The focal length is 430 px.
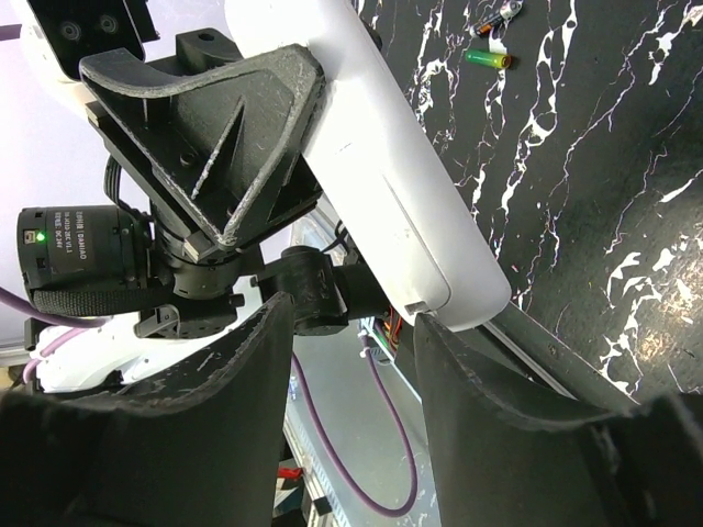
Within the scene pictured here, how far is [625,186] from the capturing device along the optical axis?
263 millimetres

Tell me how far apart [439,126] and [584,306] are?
0.212 metres

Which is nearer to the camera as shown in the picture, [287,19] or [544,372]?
[287,19]

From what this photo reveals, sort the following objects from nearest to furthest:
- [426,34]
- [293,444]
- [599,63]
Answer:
[599,63] < [426,34] < [293,444]

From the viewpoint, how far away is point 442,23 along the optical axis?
39.2cm

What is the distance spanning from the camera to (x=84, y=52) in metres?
0.199

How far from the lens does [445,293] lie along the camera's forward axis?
13.8 cm

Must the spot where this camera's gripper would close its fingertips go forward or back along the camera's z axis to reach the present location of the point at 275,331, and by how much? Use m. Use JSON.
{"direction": "back", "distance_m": 0.027}

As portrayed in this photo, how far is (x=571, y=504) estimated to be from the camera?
5.4cm

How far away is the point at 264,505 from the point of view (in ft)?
0.311

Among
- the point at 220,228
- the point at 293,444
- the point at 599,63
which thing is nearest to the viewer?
the point at 220,228

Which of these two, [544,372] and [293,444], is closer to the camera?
[544,372]

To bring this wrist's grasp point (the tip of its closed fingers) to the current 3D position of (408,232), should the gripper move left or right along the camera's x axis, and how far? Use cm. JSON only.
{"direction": "right", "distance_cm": 1.8}

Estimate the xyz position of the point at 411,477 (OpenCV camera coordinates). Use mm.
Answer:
(61, 229, 469)

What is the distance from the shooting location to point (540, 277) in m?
0.325

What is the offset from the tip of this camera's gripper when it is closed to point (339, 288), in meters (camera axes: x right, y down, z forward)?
(-0.015, 0.002, 0.302)

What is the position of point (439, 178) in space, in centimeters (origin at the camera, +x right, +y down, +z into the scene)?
(2.6, -2.8, 13.4)

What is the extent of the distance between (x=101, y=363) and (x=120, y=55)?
11.50 inches

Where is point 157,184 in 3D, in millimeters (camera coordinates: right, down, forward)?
(-86, -36, 185)

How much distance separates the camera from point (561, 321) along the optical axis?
1.023 ft

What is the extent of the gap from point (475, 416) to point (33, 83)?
0.647m

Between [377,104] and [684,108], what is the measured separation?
0.205 meters

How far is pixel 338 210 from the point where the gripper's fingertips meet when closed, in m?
0.041

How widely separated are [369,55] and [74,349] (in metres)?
0.380

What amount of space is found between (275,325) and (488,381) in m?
0.063

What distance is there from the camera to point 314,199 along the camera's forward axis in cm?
20.2

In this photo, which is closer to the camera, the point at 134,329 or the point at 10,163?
the point at 134,329
